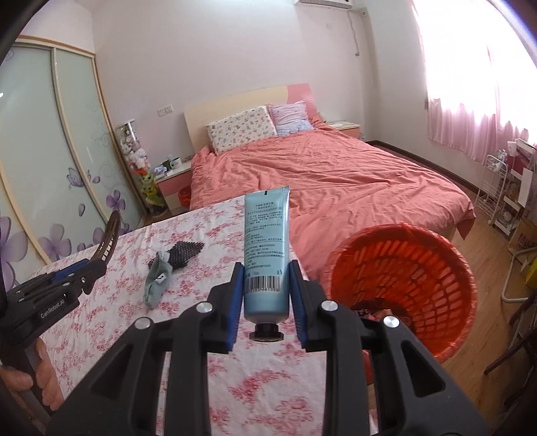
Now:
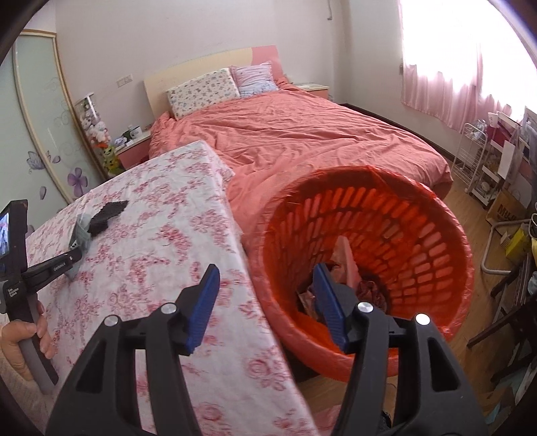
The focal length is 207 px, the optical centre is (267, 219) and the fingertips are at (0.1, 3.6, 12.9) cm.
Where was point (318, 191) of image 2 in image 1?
[365, 245]
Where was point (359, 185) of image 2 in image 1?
[395, 239]
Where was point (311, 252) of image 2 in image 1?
[353, 291]
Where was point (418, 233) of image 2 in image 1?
[438, 275]
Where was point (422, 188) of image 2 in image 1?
[443, 240]
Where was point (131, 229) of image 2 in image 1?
[213, 270]
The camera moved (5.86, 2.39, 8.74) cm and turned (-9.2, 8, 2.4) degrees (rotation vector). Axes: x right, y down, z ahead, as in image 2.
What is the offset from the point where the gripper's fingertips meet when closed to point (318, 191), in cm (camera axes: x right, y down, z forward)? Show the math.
Match in image 1: (365, 245)
Lens distortion: too large to triangulate
Depth ~ 29.8 cm
Right of the camera ~ 7.6 cm
Down from the camera ~ -4.1 cm
From the fingertips = (right, down, depth) - fingertips = (7.6, -4.1, 29.8) - (0.1, 3.6, 12.9) = (7.5, -7.7, 16.9) cm
If I closed now, would that point be between the fingertips? no
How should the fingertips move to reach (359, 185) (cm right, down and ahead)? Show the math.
Match in image 1: (395, 239)
Lens distortion: too large to triangulate
Depth ~ 29.8 cm
Right of the camera ~ 14.5 cm
Down from the camera ~ -5.3 cm
From the fingertips = (right, down, depth) - fingertips = (14.5, -5.3, 29.8) - (0.1, 3.6, 12.9) = (14.4, -8.9, 16.9) cm
If I closed now, would that point be between the fingertips? no
